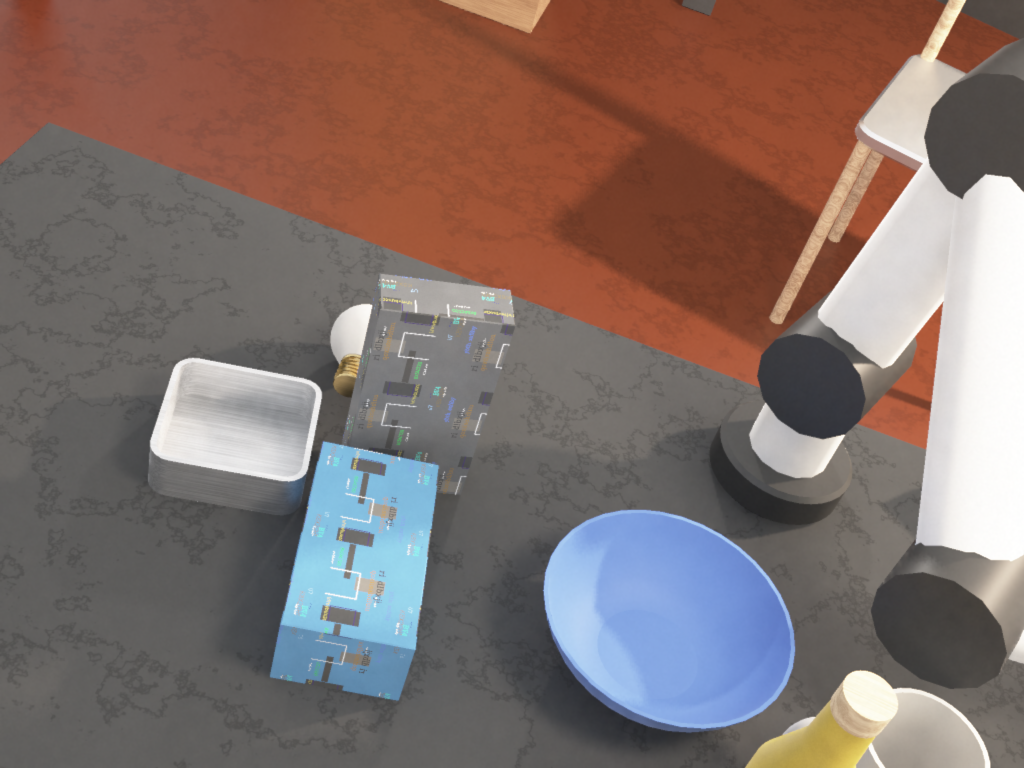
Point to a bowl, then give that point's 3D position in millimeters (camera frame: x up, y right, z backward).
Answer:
[668,621], at (-179, 118, -965)

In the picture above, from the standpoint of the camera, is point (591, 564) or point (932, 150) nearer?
point (932, 150)

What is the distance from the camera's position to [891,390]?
8.257 feet

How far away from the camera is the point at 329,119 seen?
8.922ft

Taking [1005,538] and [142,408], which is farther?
[142,408]

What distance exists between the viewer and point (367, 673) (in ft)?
2.77

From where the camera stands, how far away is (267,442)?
1.00 meters

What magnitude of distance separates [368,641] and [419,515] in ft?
0.37

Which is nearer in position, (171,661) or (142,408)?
(171,661)

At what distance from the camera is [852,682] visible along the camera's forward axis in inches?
26.41

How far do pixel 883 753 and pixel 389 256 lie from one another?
614 mm

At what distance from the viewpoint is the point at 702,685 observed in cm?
92.9

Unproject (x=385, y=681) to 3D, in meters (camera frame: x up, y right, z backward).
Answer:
(-0.197, -0.084, -0.850)

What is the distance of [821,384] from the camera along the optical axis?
982 millimetres

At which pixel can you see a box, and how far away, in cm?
[429, 372], 91.3 cm

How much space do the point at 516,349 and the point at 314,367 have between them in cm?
18.7

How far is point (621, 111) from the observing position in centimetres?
303.7

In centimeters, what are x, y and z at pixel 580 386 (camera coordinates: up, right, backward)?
(-0.2, 6.1, -113.6)

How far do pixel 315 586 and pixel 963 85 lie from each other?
1.726 feet
